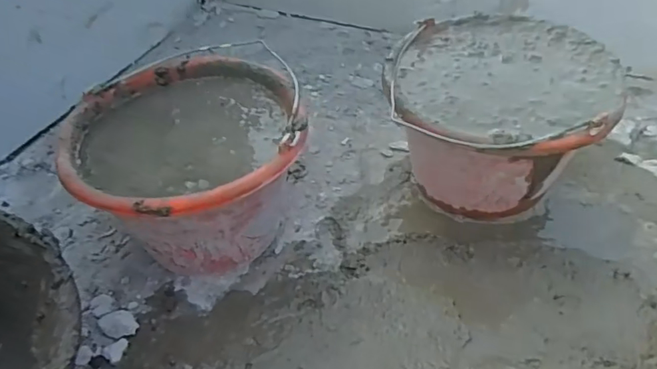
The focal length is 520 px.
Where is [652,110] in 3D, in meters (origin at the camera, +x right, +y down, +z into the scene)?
(0.468, -0.107, 0.745)

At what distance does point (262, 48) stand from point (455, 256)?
1.905ft

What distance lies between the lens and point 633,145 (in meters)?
0.702

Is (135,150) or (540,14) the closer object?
(135,150)

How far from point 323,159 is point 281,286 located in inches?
8.52

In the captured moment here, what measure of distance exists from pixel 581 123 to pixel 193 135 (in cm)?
37.7

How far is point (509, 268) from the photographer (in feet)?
1.790

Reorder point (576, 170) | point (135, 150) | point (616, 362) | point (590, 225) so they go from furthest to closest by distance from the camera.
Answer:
point (576, 170) > point (590, 225) > point (135, 150) > point (616, 362)

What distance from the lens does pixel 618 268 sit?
0.534 m

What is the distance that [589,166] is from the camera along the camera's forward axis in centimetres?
66.5

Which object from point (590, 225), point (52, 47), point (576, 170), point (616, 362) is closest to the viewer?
point (616, 362)

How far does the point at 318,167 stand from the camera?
0.701 meters

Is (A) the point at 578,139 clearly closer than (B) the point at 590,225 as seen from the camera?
Yes

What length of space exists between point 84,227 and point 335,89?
1.387 feet

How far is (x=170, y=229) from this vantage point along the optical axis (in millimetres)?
486

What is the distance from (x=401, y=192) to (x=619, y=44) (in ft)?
1.413

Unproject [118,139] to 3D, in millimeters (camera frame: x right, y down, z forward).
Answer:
(-223, -48, 547)

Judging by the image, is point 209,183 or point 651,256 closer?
point 209,183

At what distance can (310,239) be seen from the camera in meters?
0.608

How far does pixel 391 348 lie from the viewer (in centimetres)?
48.6

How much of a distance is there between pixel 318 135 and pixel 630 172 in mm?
413

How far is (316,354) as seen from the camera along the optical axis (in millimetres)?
489

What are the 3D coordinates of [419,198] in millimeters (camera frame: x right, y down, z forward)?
(114, 17, 645)
